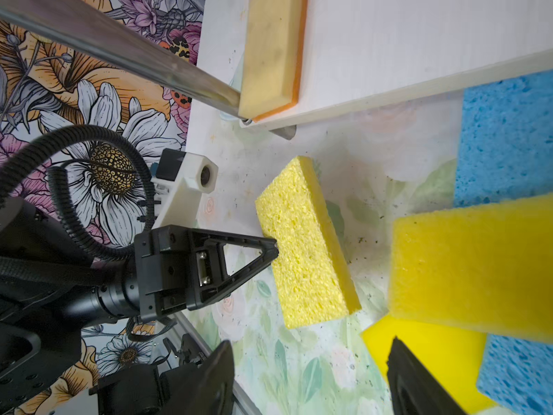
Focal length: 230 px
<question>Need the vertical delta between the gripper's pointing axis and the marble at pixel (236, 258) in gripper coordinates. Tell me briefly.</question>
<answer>I don't see the marble anywhere in the frame.</answer>
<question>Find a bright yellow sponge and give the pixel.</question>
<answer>(523, 269)</answer>
